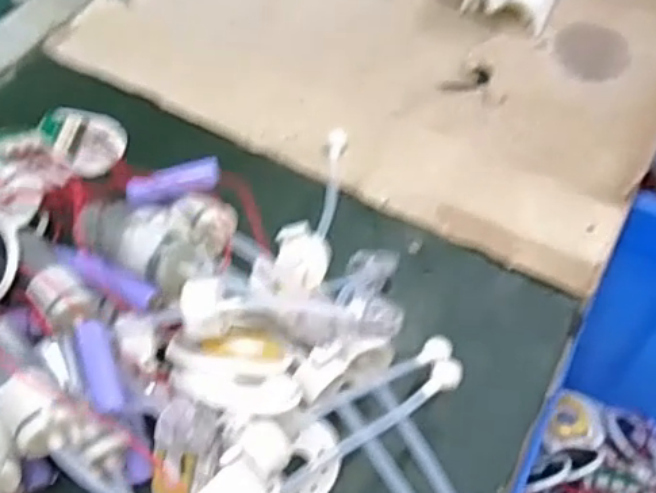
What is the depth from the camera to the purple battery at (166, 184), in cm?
43.5
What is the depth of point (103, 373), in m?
0.351
